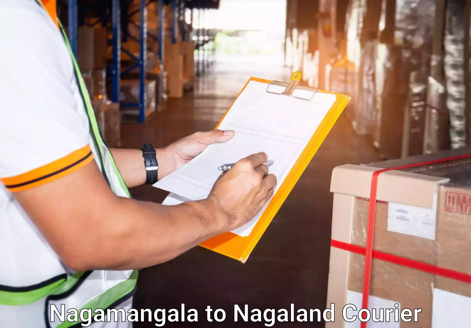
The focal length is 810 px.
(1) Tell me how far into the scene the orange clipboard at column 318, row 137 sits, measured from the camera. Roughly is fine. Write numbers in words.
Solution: four feet
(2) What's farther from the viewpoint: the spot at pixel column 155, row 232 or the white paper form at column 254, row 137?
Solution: the white paper form at column 254, row 137
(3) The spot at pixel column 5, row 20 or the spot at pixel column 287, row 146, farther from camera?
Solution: the spot at pixel column 287, row 146
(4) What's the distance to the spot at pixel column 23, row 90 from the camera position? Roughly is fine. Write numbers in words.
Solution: four feet
